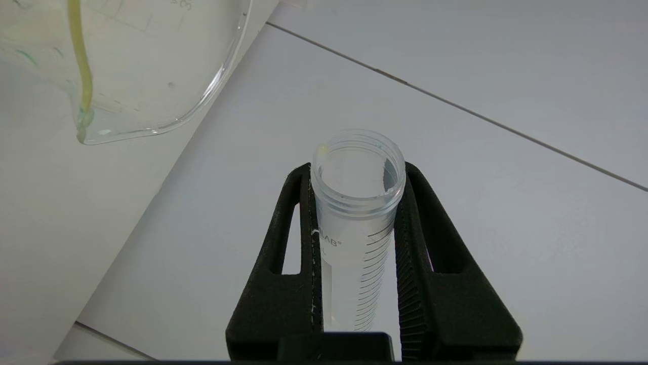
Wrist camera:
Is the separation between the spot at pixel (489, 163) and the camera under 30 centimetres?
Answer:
No
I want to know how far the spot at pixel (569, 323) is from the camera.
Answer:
36.1 centimetres
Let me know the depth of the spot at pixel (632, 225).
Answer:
39.9 centimetres
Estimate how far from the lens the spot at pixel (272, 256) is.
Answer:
12.0 centimetres
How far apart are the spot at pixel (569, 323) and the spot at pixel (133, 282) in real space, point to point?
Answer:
46.6 centimetres
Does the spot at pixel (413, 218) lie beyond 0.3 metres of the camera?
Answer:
No
